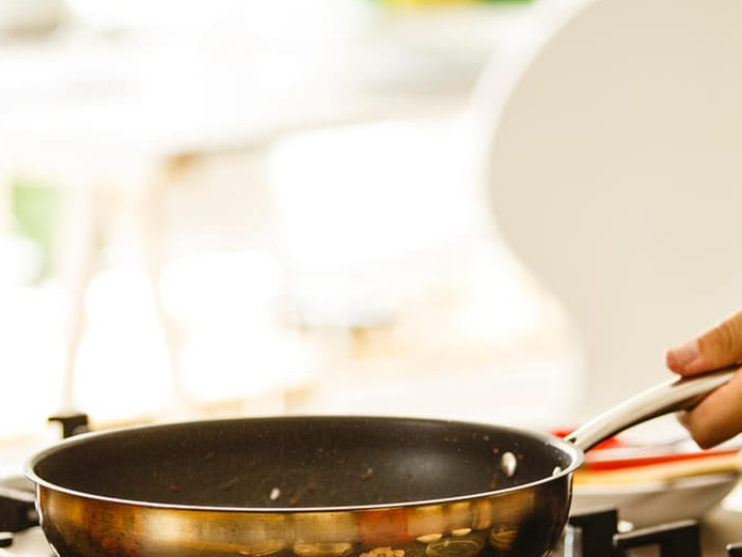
Prompt: Let me know the depth of the black frying pan near (313,508). Measure in meters. Format: JSON
Response: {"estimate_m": 1.46}

